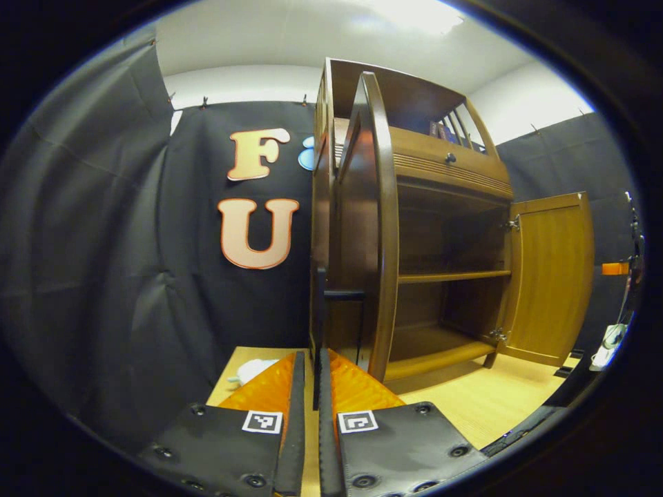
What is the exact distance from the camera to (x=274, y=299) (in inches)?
34.63

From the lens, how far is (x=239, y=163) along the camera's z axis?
0.85 meters

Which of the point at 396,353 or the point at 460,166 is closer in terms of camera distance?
the point at 460,166

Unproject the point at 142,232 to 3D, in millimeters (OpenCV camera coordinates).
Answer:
(-721, -75, 619)

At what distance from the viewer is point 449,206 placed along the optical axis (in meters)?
0.64

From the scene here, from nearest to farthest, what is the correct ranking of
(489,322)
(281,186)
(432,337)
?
(489,322) → (432,337) → (281,186)

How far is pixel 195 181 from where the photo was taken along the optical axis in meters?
0.83

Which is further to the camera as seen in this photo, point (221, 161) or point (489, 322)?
point (221, 161)

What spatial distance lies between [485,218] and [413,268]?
1.194 feet

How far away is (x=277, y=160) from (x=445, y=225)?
793 mm

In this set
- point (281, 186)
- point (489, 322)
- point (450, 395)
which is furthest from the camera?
point (281, 186)

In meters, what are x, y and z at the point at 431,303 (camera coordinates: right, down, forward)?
(0.439, 0.263, 0.859)

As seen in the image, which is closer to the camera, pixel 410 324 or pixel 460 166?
pixel 460 166

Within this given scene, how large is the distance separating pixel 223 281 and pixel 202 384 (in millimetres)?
602

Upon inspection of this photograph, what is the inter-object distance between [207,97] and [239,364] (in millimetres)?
1549

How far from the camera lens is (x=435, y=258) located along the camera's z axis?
0.86m

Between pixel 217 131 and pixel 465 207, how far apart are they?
1140mm

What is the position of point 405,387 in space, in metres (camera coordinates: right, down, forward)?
(0.234, 0.459, 0.504)

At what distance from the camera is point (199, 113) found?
0.82 meters

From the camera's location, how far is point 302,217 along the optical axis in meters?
0.88

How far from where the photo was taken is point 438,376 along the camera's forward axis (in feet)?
1.77

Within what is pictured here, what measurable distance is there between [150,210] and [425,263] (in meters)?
1.16

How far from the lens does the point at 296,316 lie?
0.90 meters
